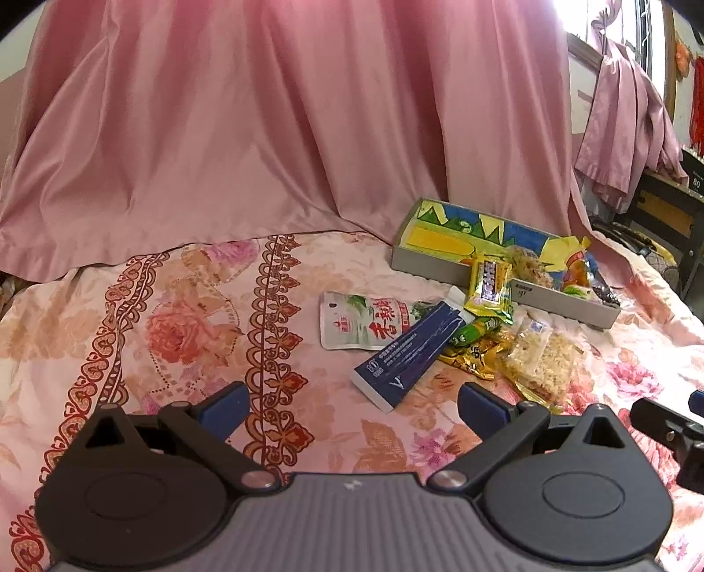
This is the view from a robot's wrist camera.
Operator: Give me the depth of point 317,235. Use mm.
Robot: It's roughly 493 mm from the lens.
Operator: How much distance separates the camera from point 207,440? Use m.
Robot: It's roughly 0.07 m from the lens.
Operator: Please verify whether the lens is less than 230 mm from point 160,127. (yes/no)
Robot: no
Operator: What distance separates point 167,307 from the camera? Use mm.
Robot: About 299 mm from the camera.
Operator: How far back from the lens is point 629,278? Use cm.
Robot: 43 cm or so.
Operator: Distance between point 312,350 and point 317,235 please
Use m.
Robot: About 0.25 m apart.
